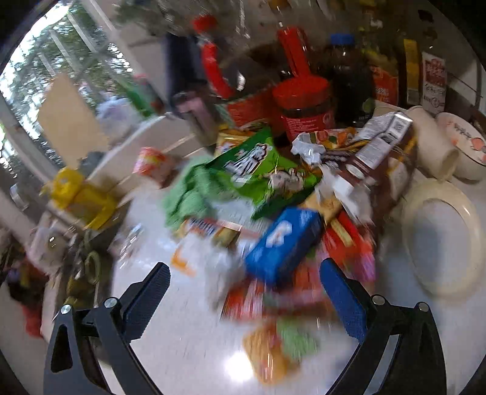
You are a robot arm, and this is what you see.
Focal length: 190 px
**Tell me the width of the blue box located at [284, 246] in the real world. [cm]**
4.3 cm

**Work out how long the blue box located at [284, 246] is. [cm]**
8.0 cm

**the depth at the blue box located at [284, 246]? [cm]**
15.8 cm

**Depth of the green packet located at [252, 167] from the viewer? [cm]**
22.5 cm

